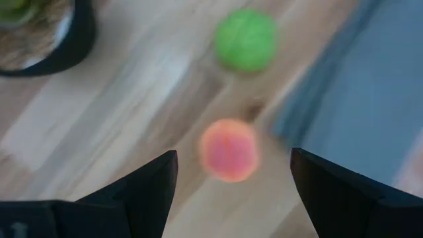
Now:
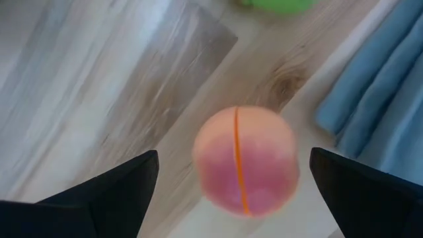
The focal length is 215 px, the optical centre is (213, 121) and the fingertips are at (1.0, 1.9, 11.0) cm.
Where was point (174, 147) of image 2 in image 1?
[186, 147]
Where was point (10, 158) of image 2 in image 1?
[80, 153]
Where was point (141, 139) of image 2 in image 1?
[166, 142]
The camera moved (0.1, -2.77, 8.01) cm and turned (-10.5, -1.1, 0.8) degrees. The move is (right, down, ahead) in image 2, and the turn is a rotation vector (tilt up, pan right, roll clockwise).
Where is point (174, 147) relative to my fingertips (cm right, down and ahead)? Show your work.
In image 1: (186, 147)
Lens distortion: small
Without the rotation = (186, 147) rotated by (10.5, 1.1, -0.8) degrees = (190, 108)
Shift in y = 108 - 147 = -39 px
Pixels from centre = 108 - 121 = -13 px
Depth = (focal length * move down - pixels from centre * move ahead) / shift = (215 * (-2.77) - (-13) * 8.01) / (-39) = (-595.55 - (-104.13)) / (-39) = -491.42 / (-39) = 12.6 cm
Right of the camera = (x - centre x) * depth / focal length = (174 - 213) * 12.6 / 215 = -2.3 cm
Down from the camera = (y - centre y) * depth / focal length = (147 - 121) * 12.6 / 215 = 1.5 cm
From the fingertips = (right, down, depth) - fingertips = (-2.3, 1.5, 12.6) - (1.0, 1.9, 11.0) = (-3.3, -0.4, 1.6) cm
Between the fingers? no
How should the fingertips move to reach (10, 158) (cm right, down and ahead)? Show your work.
In image 1: (80, 153)
Lens distortion: small
Without the rotation = (80, 153) rotated by (10.5, 1.1, -0.8) degrees = (87, 115)
Shift in x = 87 - 10 = 77 px
Pixels from centre = 87 - 213 = -126 px
Depth = (focal length * move right - pixels from centre * move ahead) / shift = (215 * 0.1 - (-126) * 8.01) / 77 = (21.5 - (-1009.26)) / 77 = 1030.76 / 77 = 13.4 cm
Right of the camera: about -12.8 cm
Down from the camera: about 2.4 cm
From the fingertips = (right, down, depth) - fingertips = (-12.8, 2.4, 13.4) - (1.0, 1.9, 11.0) = (-13.8, 0.5, 2.4) cm
Between the fingers? no
